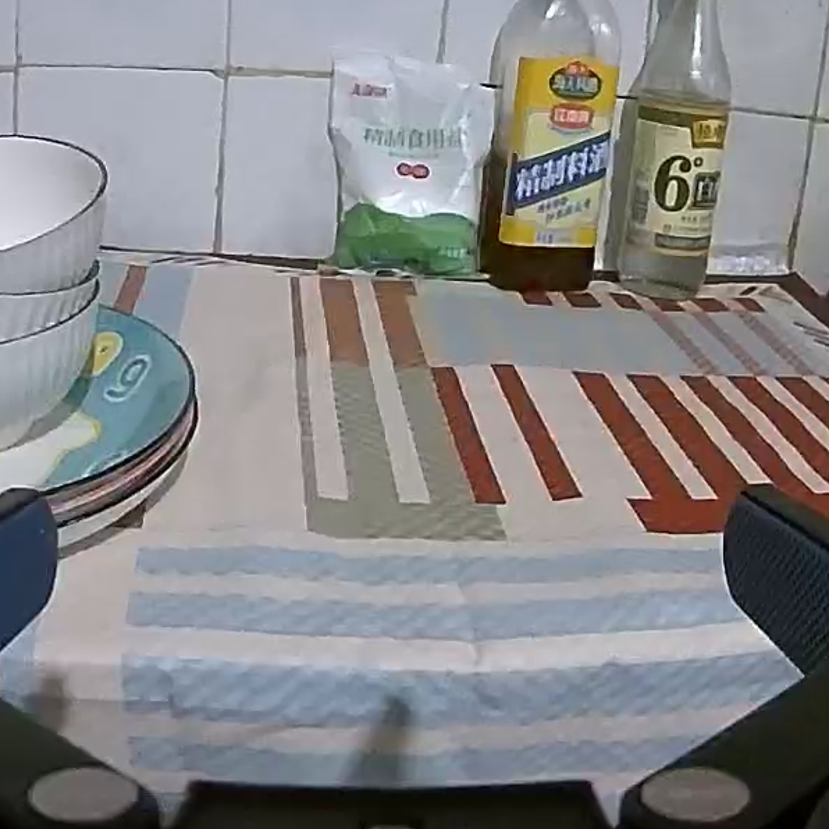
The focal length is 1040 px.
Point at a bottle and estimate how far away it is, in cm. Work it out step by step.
Position in the image: (544, 181)
Edge pixels: (498, 96), (613, 106)
Apparent size = √((613 - 498)² + (106 - 96)²) = 115 px
True size ≈ 7.8 cm
Distance from the camera = focal length · true size / apparent size = 1040 · 7.8 / 115 = 70.5 cm
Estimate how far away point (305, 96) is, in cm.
72.2
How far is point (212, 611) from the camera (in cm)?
34.8
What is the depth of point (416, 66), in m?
0.719
